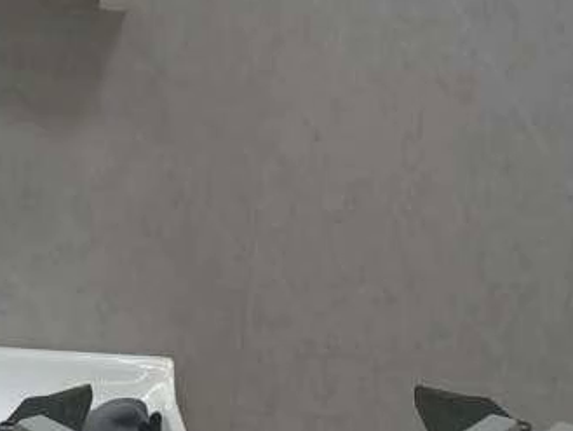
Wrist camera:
Q1. What's the distance between the point at (559, 252) and the point at (4, 84)? In centimeters, please. A rough figure will do. Tell me briefly.
A1. The distance separating the point at (559, 252) and the point at (4, 84) is roughly 68 centimeters.

Q2. Could you estimate how far the point at (559, 252) is from the camera? In centimeters, please. A rough figure will do. Tell me briefly.
A2. From the lens, the point at (559, 252) is about 87 centimeters away.

Q3. Range to the point at (324, 142)? In centimeters, please. A rough figure will do. Tell me briefly.
A3. The estimated depth of the point at (324, 142) from the camera is 78 centimeters.

Q4. distance from camera to the point at (544, 381)? In centimeters, please. A rough figure will do. Tell me briefly.
A4. The range from the camera to the point at (544, 381) is 87 centimeters.

Q5. what's the real distance the point at (310, 302) to the point at (324, 142)
In centimeters, please. A rough figure will do. Tell me briefly.
A5. The distance separating the point at (310, 302) and the point at (324, 142) is roughly 18 centimeters.

